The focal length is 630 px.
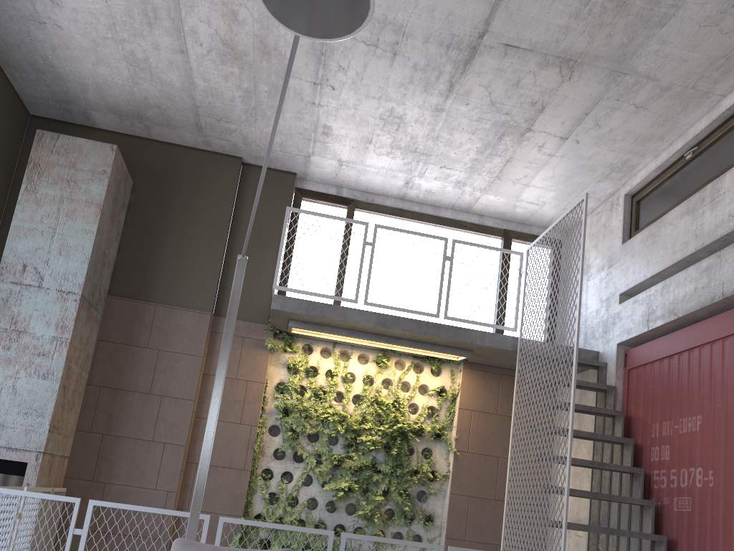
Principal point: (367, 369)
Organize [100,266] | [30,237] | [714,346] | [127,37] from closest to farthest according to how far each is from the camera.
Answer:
1. [714,346]
2. [127,37]
3. [30,237]
4. [100,266]

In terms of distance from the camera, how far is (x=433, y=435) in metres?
7.57

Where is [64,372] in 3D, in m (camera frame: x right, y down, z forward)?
(-2.92, 0.02, 6.07)

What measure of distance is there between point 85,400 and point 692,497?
6000 mm

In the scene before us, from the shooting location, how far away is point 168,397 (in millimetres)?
6918

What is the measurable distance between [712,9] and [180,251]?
218 inches

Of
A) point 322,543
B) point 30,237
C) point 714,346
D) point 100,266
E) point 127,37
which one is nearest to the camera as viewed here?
point 714,346

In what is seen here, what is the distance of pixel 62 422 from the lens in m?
6.24

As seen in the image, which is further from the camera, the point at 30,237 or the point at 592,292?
the point at 592,292

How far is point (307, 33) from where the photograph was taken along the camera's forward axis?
2.52 m

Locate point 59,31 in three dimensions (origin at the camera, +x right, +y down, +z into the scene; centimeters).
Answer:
(-285, -314, 584)

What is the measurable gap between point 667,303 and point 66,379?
5.81m

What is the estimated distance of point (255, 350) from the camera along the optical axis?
7285mm

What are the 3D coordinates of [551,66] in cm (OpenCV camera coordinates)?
(160, -263, 543)

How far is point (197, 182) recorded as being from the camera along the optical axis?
24.4 feet

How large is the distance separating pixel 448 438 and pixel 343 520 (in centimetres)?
157

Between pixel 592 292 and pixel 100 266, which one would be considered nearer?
pixel 100 266

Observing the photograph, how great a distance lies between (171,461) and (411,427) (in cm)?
272

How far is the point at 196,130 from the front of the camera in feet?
23.5

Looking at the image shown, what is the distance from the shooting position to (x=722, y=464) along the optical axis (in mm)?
4998

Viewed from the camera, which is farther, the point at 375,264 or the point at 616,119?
the point at 375,264

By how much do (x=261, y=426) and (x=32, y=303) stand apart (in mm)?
2672

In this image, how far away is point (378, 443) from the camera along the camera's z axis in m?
7.27
